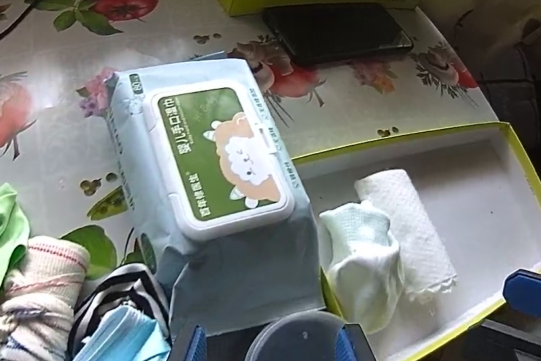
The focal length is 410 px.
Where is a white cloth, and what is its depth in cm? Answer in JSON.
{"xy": [428, 270], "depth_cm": 27.5}
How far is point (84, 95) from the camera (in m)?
0.28
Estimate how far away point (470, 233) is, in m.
0.33
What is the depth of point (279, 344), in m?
0.20
